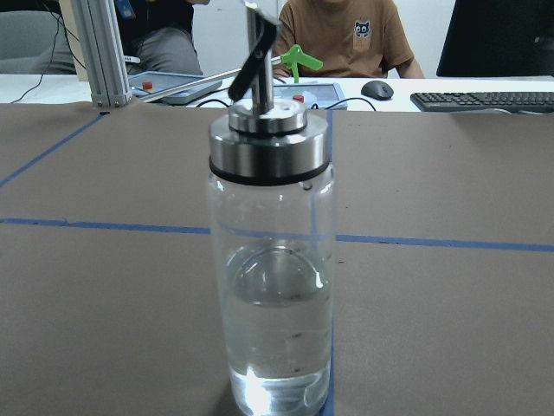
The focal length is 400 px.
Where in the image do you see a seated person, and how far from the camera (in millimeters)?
(345, 39), 1541 millimeters

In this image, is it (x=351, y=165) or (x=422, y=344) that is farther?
(x=351, y=165)

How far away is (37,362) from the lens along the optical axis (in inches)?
10.27

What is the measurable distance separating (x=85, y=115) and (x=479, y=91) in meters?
1.05

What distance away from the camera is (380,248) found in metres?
0.37

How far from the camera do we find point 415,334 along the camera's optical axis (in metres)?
0.28

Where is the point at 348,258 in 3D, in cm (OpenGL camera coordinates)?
(6.2, -4.6, -35.4)

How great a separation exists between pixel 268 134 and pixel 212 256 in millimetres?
227

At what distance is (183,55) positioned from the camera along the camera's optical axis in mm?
1503

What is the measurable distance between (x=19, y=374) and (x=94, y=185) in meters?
0.27

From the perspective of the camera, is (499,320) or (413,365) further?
(499,320)

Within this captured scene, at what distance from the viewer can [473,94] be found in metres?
1.09

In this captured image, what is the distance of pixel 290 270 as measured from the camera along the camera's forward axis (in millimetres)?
173

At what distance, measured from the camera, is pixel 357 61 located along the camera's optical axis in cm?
156.9

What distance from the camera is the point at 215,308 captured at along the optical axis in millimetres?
304

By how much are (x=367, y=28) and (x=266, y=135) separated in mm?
1565

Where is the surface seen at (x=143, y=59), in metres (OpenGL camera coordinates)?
(-0.517, 0.565, -1.535)

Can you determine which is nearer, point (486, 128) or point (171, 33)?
point (486, 128)
